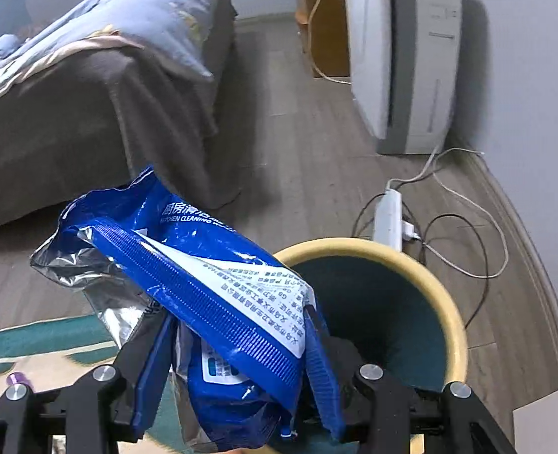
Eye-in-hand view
Q1. Find the bed. Give the pixel, then the depth in inches. Don't guess: give N/A if it isn't shown.
A1. (82, 78), 18.8 in

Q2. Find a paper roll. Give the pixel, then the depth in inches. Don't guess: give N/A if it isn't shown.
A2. N/A

